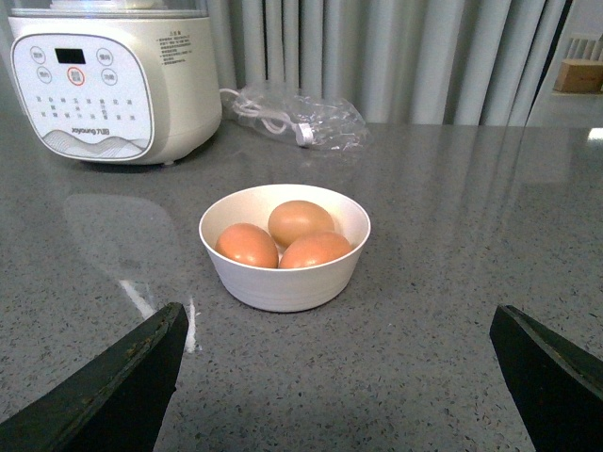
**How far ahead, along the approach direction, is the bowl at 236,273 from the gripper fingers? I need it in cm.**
Something like 10.7 centimetres.

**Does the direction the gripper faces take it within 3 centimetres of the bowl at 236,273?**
Nope.

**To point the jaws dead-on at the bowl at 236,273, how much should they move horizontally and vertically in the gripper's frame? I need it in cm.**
Move the gripper 4.8 centimetres to the left and 6.6 centimetres down.

